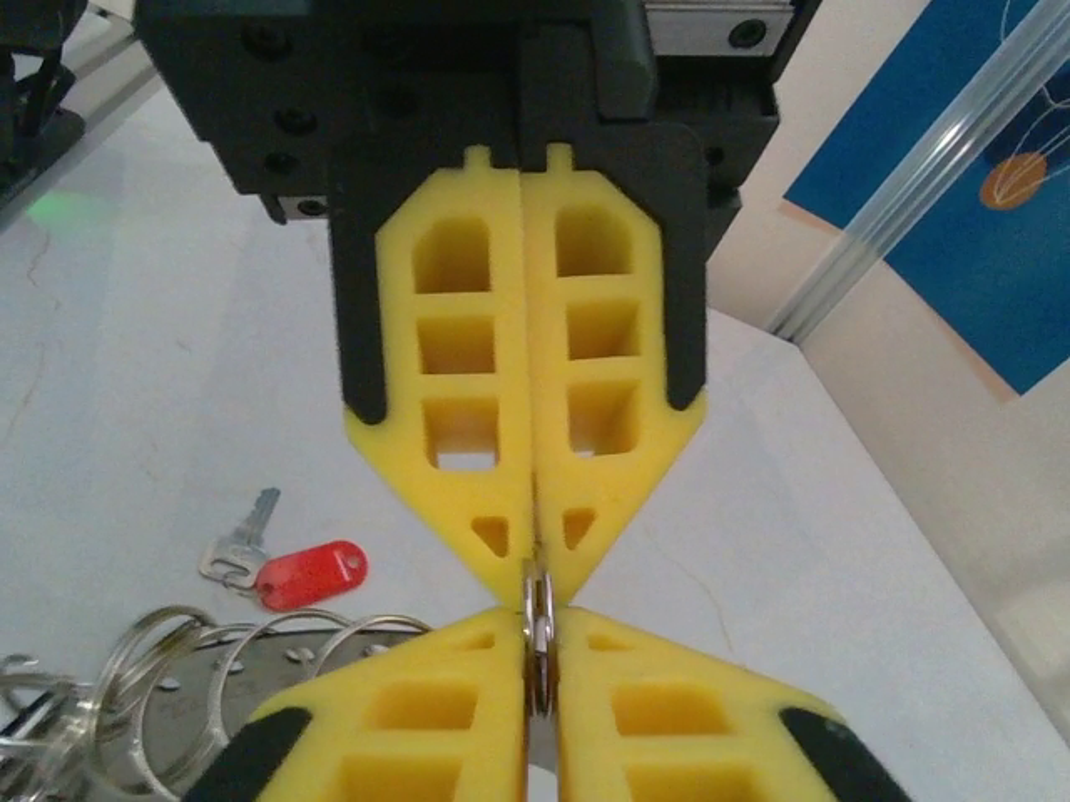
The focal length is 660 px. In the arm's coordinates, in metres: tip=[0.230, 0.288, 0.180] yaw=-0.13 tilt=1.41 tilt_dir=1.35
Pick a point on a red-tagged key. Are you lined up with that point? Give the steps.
Red-tagged key: at (295, 580)
Going straight down, the gripper lands at: (541, 635)
Error right in the picture ≈ -0.021 m
Error up in the picture ≈ 0.109 m
Picture right, in the arm's axes = (cos(yaw), sin(yaw)) = (cos(-0.13), sin(-0.13)) = (0.992, -0.130)
Picture up, in the arm's axes = (-sin(yaw), cos(yaw)) = (0.130, 0.992)
Move = error right × picture right + error up × picture up = -0.021 × (0.992, -0.130) + 0.109 × (0.130, 0.992) = (-0.007, 0.111) m
Target = tip + move = (0.230, 0.288) + (-0.007, 0.111) = (0.223, 0.399) m
Length of the move = √((-0.007)² + 0.111²) = 0.111 m
Lined up (within 0.02 m)? 0.111 ≥ 0.02, so no
